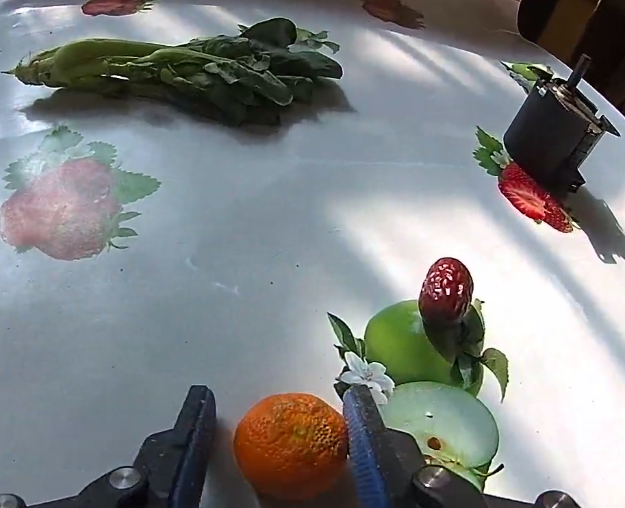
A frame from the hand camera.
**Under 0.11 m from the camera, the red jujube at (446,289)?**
No

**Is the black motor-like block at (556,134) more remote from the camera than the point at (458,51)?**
No

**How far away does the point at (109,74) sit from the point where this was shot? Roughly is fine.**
The camera is 20 cm from the point at (109,74).

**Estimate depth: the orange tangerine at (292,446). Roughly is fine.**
It's roughly 10 cm from the lens.

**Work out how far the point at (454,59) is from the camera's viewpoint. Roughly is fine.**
Close to 35 cm.

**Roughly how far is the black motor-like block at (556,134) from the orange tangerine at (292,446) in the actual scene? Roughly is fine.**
I'd say 24 cm.

